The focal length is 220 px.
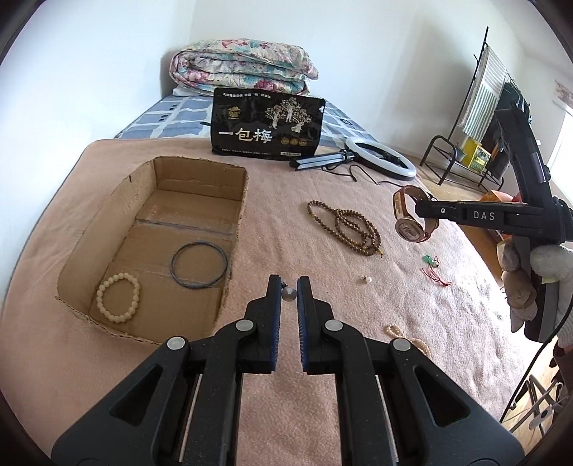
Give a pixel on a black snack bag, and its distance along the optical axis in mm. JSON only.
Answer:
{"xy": [267, 127], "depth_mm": 431}

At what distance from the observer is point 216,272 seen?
245mm

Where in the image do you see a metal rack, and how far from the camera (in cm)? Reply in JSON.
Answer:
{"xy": [440, 137], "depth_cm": 152.2}

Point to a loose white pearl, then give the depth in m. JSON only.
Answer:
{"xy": [367, 280], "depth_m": 0.282}

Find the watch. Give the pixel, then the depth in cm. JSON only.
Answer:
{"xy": [412, 219], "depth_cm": 18.7}

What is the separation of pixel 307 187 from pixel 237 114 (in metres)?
0.21

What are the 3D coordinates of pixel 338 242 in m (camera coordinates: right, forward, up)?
(0.078, 0.331, -0.025)

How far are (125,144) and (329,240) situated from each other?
0.52 m

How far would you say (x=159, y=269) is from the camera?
0.23 m

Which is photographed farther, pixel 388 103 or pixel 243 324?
pixel 388 103

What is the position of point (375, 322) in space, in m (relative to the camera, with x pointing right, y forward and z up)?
(0.110, 0.241, -0.119)

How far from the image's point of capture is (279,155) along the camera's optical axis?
0.48m

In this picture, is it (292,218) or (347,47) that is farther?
(347,47)

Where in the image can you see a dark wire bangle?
[199, 264]

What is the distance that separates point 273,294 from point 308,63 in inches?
44.69

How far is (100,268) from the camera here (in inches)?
7.41

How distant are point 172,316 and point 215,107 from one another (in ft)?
1.27

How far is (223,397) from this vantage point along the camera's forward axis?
4.1 centimetres

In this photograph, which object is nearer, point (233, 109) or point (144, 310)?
point (144, 310)

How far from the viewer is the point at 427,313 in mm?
261

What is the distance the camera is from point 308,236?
1.075ft

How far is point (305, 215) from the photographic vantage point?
36.1cm

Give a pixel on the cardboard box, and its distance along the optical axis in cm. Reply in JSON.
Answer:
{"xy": [201, 181], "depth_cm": 32.6}
